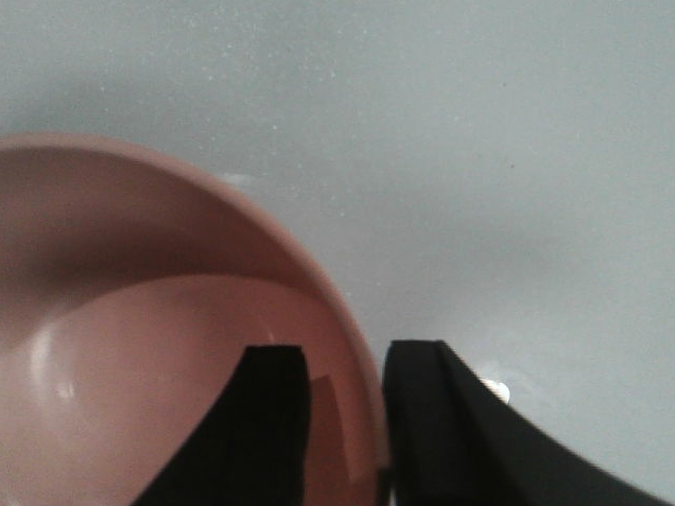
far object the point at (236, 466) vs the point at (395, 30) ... The point at (395, 30).
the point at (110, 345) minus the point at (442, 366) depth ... 5 cm.
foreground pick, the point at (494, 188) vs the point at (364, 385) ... The point at (364, 385).
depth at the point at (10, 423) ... 15 cm.
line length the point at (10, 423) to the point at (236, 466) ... 11 cm.
